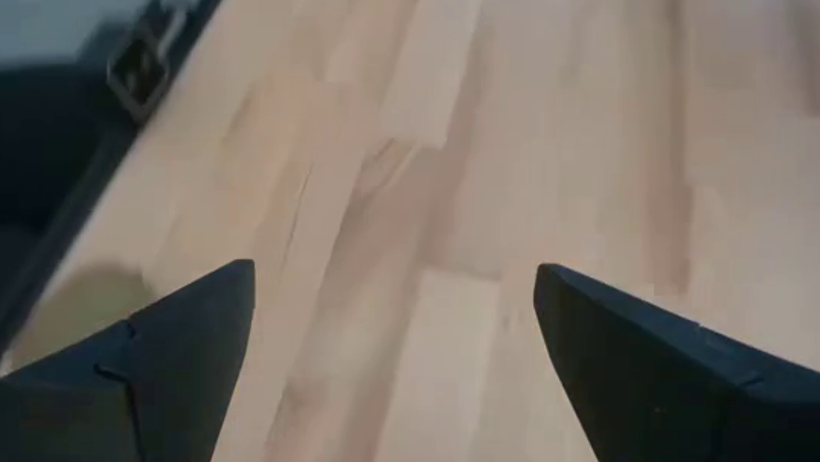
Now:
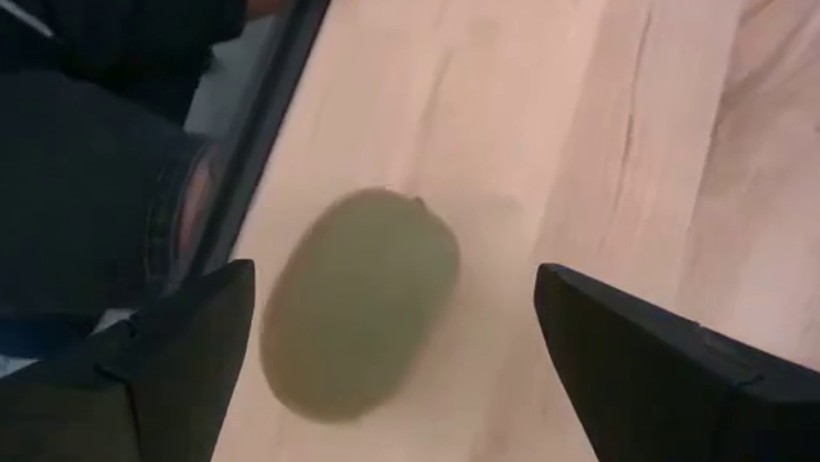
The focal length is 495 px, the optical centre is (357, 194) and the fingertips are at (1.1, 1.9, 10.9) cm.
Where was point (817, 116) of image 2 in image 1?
[397, 218]
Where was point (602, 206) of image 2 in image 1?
[272, 271]
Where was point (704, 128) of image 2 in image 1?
[336, 224]
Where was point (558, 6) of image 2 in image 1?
[260, 160]
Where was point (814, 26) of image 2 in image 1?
[400, 170]
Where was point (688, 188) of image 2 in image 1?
[323, 259]
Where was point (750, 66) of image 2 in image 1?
[365, 192]
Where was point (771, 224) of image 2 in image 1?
[368, 280]
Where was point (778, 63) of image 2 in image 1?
[379, 191]
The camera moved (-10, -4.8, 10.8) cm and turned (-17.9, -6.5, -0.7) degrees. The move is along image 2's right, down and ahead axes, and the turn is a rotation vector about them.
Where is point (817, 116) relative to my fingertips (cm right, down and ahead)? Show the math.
In image 1: (397, 218)
Lens distortion: small
With the camera's turn undone = (397, 218) rotated by (17.9, 6.5, 0.7) degrees = (458, 60)
Disparity in x = 458 - 817 = -359 px
Pixels from centre = 458 - 357 = 101 px
Depth = (focal length · move right - pixels from centre · move ahead) / disparity = (495 · (-10) - 101 · 10.8) / (-359) = (-4950 - 1090.8) / (-359) = -6040.8 / (-359) = 16.8 cm
Right of the camera ≈ 15.8 cm
Down from the camera ≈ -2.7 cm
Offset = (right, down, depth) - fingertips = (15.8, -2.7, 16.8) - (1.1, 1.9, 10.9) = (14.7, -4.6, 5.9) cm
Is that point where the fingertips would close? no
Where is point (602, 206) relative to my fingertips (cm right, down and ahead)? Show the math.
In image 1: (272, 271)
Lens distortion: small
With the camera's turn undone = (272, 271) rotated by (17.9, 6.5, 0.7) degrees = (329, 114)
Disparity in x = 329 - 602 = -273 px
Pixels from centre = 329 - 357 = -28 px
Depth = (focal length · move right - pixels from centre · move ahead) / disparity = (495 · (-10) - (-28) · 10.8) / (-273) = (-4950 - (-302.4)) / (-273) = -4647.6 / (-273) = 17.0 cm
Right of the camera = (x - centre x) · depth / focal length = (602 - 357) · 17.0 / 495 = 8.4 cm
Down from the camera = (y - centre y) · depth / focal length = (206 - 194) · 17.0 / 495 = 0.4 cm
Offset = (right, down, depth) - fingertips = (8.4, 0.4, 17.0) - (1.1, 1.9, 10.9) = (7.3, -1.5, 6.1) cm
Is that point where the fingertips would close? no
